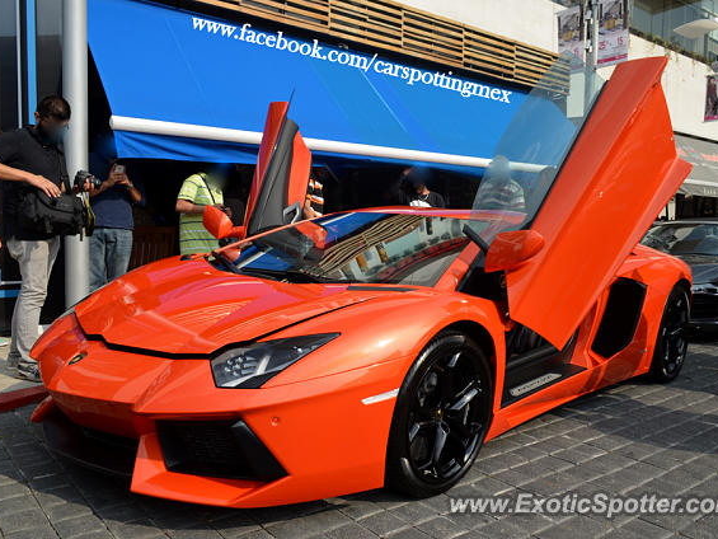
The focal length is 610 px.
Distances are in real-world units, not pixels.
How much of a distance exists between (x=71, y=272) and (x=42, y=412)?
2321 millimetres

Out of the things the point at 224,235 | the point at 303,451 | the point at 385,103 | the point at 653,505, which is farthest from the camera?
the point at 385,103

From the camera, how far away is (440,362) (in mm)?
2518

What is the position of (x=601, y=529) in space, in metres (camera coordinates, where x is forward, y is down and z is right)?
(2.30, 0.97, 0.91)

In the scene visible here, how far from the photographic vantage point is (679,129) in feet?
59.5

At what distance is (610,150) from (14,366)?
4.04 m

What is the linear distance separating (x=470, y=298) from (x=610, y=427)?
1.38 m

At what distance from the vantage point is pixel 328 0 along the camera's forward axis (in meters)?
8.61

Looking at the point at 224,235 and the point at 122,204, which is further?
the point at 122,204

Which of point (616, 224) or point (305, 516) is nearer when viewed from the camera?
point (305, 516)

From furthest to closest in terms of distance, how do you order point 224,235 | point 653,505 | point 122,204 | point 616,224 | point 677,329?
point 122,204, point 677,329, point 224,235, point 616,224, point 653,505

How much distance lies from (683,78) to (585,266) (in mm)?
18455

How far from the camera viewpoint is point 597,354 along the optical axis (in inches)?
146

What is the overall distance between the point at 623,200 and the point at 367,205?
6.73m

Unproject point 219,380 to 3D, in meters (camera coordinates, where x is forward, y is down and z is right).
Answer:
(2.07, 0.38, -0.48)

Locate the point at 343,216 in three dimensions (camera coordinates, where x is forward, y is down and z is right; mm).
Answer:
(3714, -322, -94)

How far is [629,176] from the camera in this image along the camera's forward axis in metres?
3.06

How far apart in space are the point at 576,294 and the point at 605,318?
3.24 feet

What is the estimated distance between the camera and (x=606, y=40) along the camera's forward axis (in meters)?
11.0

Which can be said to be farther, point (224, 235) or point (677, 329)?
point (677, 329)

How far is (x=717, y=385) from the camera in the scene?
449 cm

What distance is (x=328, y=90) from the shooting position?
7920 millimetres

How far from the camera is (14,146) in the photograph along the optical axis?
398 cm
